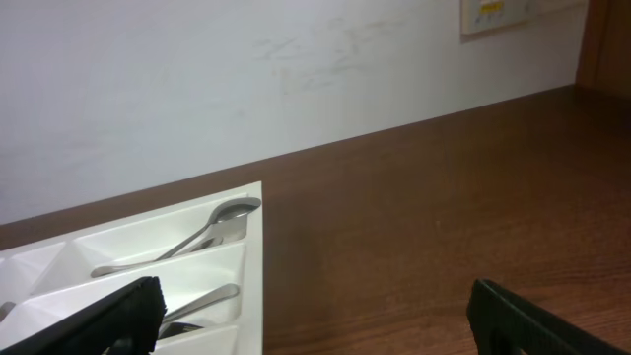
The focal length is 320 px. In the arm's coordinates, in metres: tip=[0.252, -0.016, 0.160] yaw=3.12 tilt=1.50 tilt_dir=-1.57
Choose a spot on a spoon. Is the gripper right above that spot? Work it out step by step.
Spoon: at (238, 207)
Spot straight below the gripper: below the picture
Error right in the picture ≈ -0.124 m
Error up in the picture ≈ 0.259 m
Picture right, in the arm's axes = (cos(yaw), sin(yaw)) = (cos(3.12), sin(3.12)) = (-1.000, 0.022)
Picture up, in the arm's axes = (-sin(yaw), cos(yaw)) = (-0.022, -1.000)
Move = error right × picture right + error up × picture up = -0.124 × (-1.000, 0.022) + 0.259 × (-0.022, -1.000) = (0.118, -0.262) m
New position = tip + move = (0.252, -0.016) + (0.118, -0.262) = (0.370, -0.278) m
Distance to move = √(0.118² + (-0.262)²) = 0.287 m
Lined up (within 0.02 m)? 0.287 ≥ 0.02, so no
